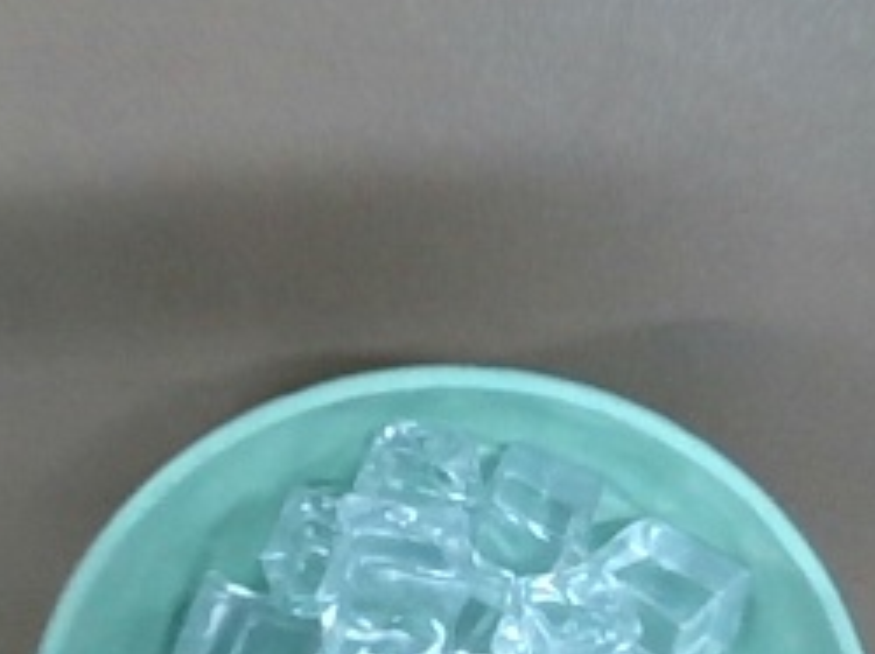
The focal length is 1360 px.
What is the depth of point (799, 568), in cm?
20.7
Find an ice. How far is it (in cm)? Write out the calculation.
Location: (530, 519)
Edges: (512, 573), (558, 459)
Size in pixels = sqrt((558 - 512)**2 + (573 - 459)**2) = 123 px
True size ~ 2.2 cm
Distance = focal length * true size / size in pixels = 1360 * 2.2 / 123 = 24.3 cm
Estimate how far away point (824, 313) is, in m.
0.254
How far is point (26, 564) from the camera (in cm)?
26.2
